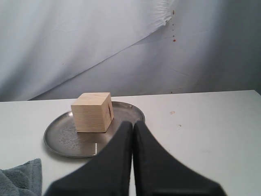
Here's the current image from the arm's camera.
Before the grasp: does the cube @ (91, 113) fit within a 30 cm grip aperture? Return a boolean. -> true
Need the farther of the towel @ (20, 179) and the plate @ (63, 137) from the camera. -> the plate
